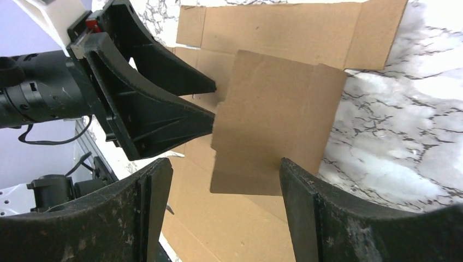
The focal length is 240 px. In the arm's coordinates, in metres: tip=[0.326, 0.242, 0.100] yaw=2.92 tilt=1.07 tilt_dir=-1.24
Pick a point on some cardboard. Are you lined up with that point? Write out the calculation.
Cardboard: at (338, 35)
Where the gripper would land if lowered vertically: (224, 162)
Error right in the image ≈ 0.040 m
Error up in the image ≈ 0.091 m
Image right, in the arm's axes = (cos(yaw), sin(yaw)) = (cos(2.92), sin(2.92)) = (-0.976, 0.220)
Image up, in the arm's axes = (-sin(yaw), cos(yaw)) = (-0.220, -0.976)
Move = error right · image right + error up · image up = 0.040 · (-0.976, 0.220) + 0.091 · (-0.220, -0.976) = (-0.059, -0.080) m
New position = tip + move = (0.326, 0.242) + (-0.059, -0.080) = (0.267, 0.162) m
Distance to move = √((-0.059)² + (-0.080)²) = 0.099 m
Lined up (within 0.02 m)? 0.099 ≥ 0.02, so no
